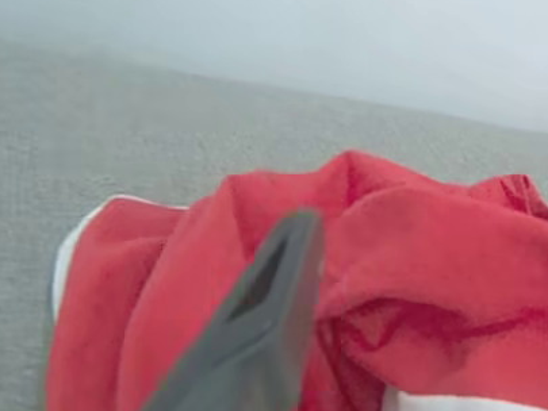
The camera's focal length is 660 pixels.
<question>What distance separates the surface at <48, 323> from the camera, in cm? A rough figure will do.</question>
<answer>23 cm or so.</answer>
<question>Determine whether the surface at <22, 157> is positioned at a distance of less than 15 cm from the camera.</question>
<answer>No.</answer>
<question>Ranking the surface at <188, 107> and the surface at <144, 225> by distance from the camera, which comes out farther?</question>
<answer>The surface at <188, 107>.</answer>
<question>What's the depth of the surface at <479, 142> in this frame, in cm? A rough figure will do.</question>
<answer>It's roughly 44 cm from the lens.</answer>
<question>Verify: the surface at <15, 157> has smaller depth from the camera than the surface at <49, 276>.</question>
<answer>No.</answer>
